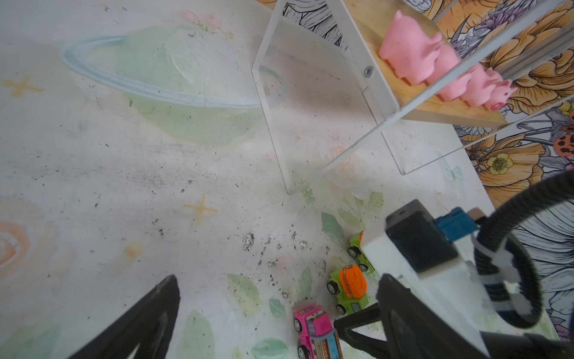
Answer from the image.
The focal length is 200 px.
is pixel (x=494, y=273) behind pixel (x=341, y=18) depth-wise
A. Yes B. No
B.

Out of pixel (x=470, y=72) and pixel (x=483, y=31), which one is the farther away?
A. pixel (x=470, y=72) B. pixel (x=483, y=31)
B.

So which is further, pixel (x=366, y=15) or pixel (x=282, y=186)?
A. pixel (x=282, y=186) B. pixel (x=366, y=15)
A.

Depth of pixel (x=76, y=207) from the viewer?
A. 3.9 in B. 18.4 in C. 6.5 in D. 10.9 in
C.

